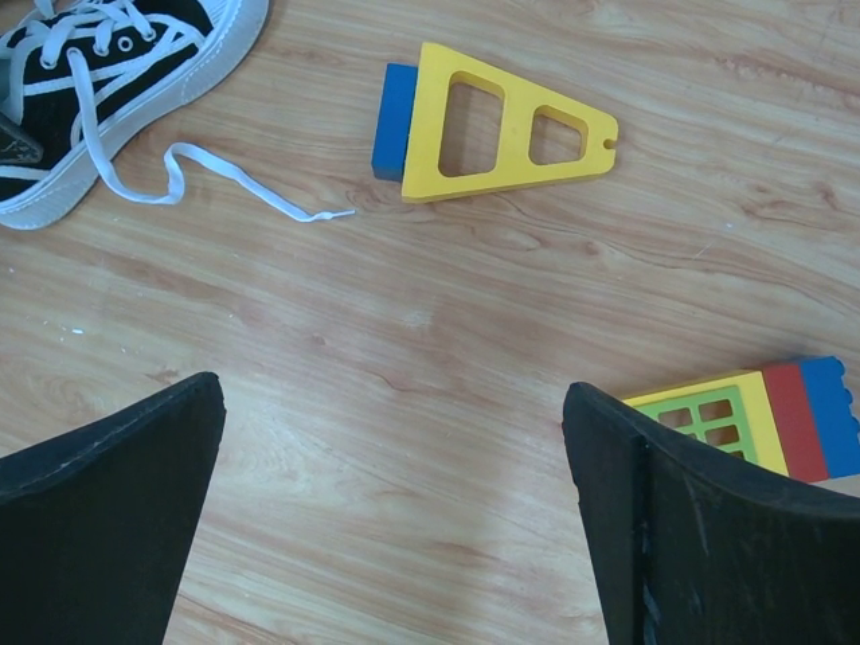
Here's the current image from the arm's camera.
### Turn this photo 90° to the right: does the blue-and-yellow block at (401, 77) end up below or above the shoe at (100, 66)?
Below.

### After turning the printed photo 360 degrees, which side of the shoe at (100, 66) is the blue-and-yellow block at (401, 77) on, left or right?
Right.

